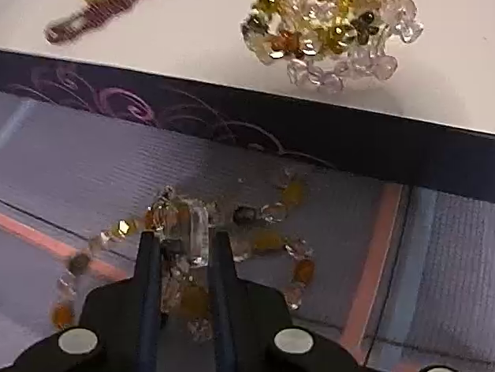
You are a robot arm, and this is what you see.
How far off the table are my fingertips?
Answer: 0.017m
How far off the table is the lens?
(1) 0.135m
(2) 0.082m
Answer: 1
